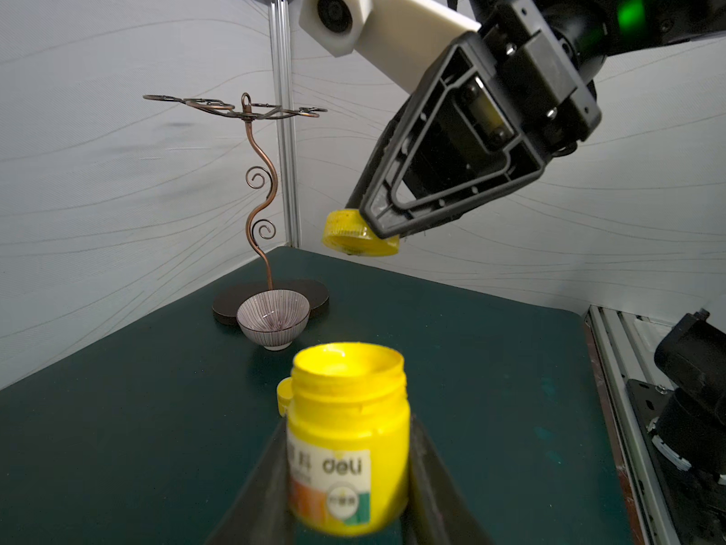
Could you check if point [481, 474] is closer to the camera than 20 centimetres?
No

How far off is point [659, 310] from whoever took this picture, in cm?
Approximately 55.7 centimetres.

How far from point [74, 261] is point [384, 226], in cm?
Close to 54.9 centimetres.

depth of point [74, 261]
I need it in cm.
The camera is 44.6 centimetres from point [74, 261].

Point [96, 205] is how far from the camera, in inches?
About 18.0 inches.

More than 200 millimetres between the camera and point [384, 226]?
No

